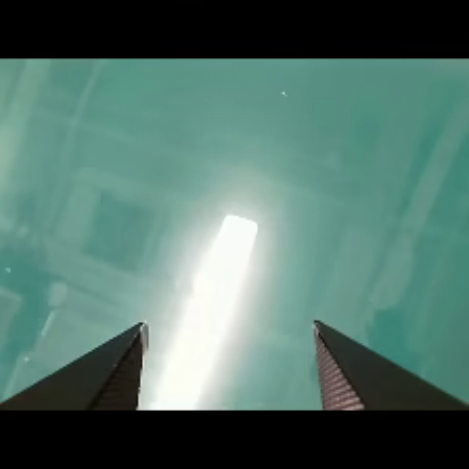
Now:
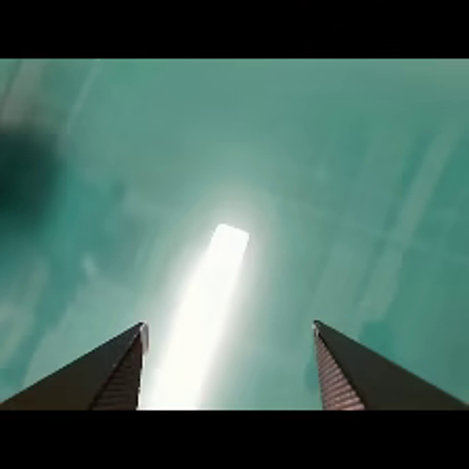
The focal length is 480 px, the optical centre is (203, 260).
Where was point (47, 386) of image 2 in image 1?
on the gripper
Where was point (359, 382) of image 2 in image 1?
on the gripper
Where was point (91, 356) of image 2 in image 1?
on the gripper
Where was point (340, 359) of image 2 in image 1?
on the gripper
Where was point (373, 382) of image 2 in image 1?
on the gripper
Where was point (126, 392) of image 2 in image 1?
on the gripper
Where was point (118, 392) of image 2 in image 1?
on the gripper
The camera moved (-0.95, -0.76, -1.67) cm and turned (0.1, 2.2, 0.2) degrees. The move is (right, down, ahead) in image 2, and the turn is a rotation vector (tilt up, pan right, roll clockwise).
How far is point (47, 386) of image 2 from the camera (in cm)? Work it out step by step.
Match in image 1: it moves with the camera, so can't triangulate
Estimated depth ≈ 11.4 cm
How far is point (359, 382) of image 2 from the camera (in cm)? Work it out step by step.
Match in image 1: it moves with the camera, so can't triangulate
Estimated depth ≈ 12.9 cm
